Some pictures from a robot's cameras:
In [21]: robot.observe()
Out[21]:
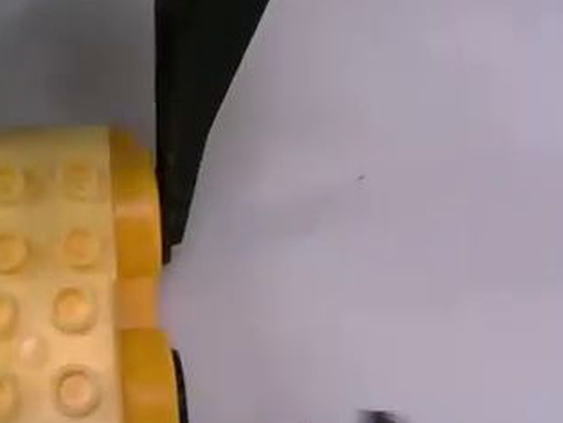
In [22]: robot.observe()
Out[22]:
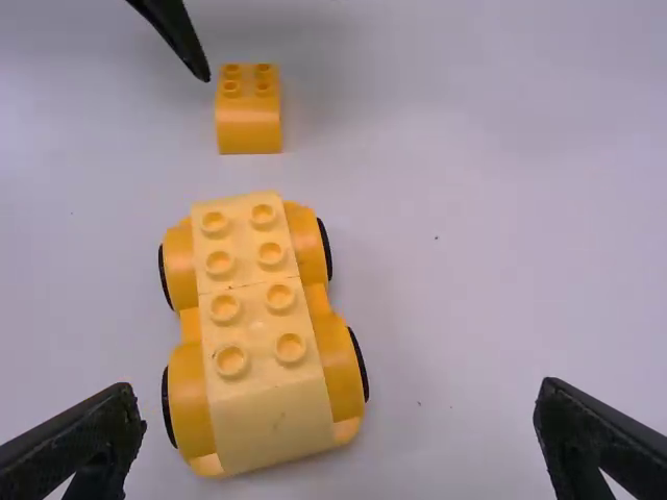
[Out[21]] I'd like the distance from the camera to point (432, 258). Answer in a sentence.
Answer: Relative to the camera, point (432, 258) sits at a depth of 212 mm.
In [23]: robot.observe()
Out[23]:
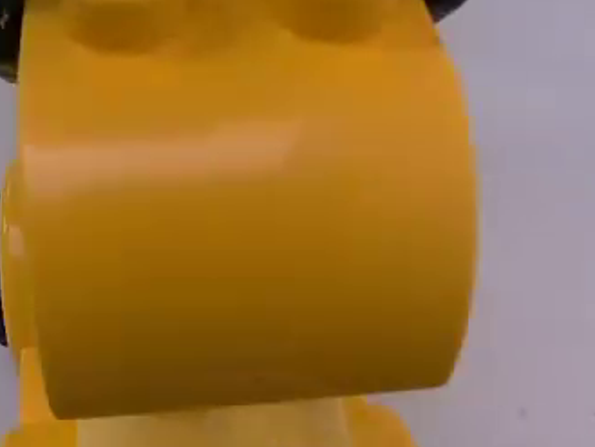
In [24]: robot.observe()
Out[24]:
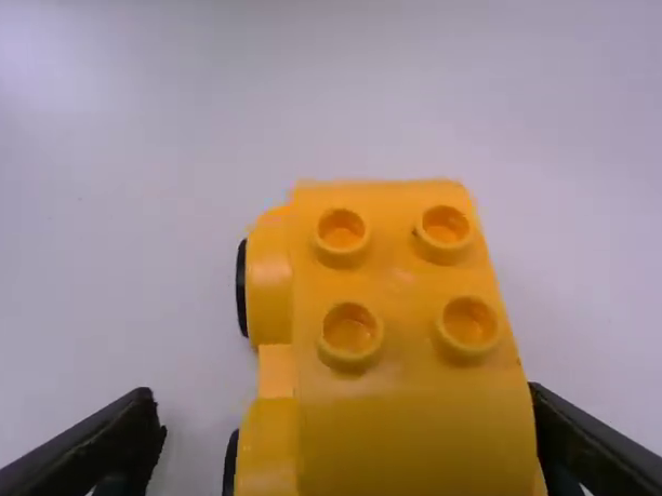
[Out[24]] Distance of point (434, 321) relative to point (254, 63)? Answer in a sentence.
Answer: The distance of point (254, 63) from point (434, 321) is about 158 mm.
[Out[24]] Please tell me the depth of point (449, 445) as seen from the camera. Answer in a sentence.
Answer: From where the picture was taken, point (449, 445) is about 66 mm away.
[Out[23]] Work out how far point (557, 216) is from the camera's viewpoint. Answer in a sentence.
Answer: From where the picture was taken, point (557, 216) is about 159 mm away.
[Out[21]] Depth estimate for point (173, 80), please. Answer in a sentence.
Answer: The distance between the lens and point (173, 80) is 153 mm.
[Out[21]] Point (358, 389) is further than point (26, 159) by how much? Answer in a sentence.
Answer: Point (358, 389) is more remote from the camera than point (26, 159) by 40 mm.
